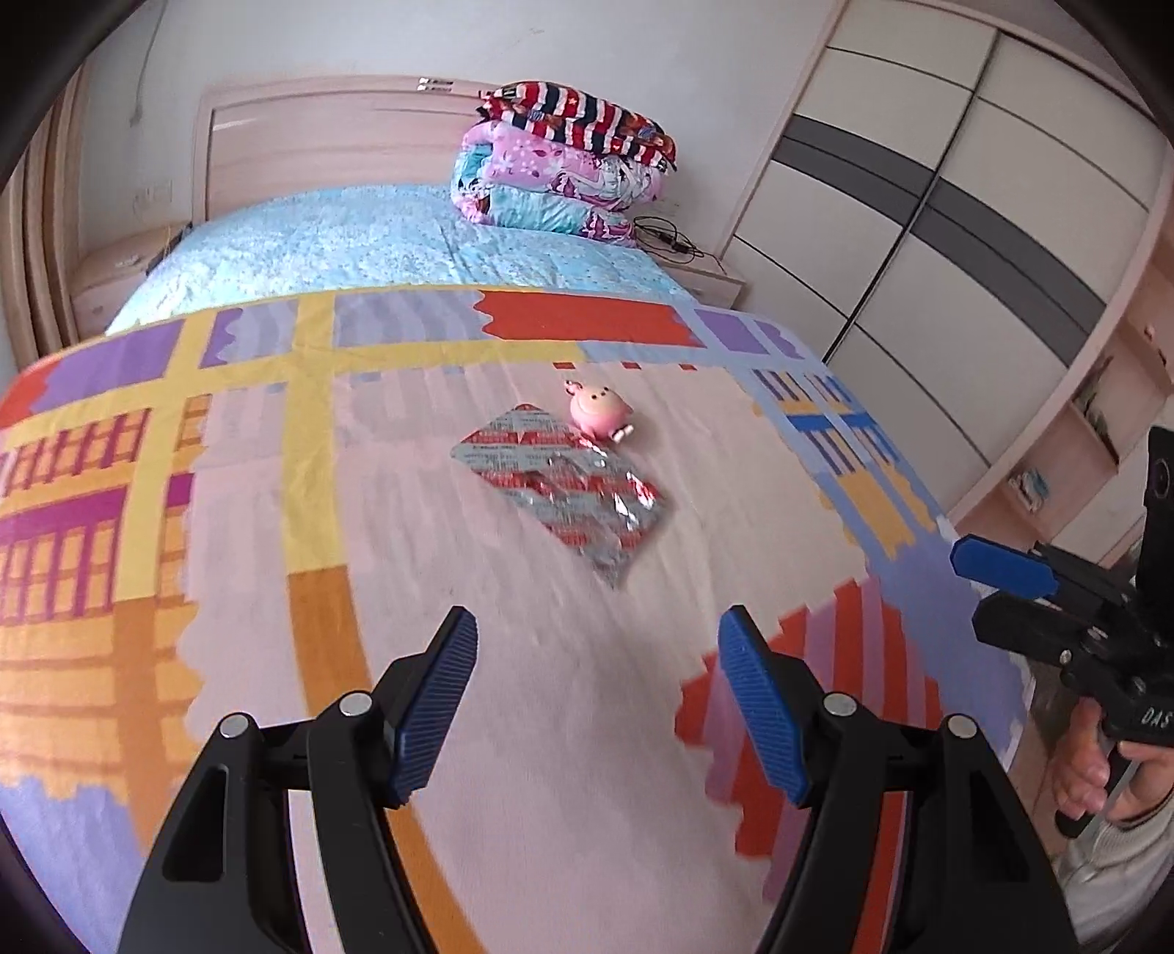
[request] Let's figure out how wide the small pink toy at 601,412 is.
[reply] 3.1cm.
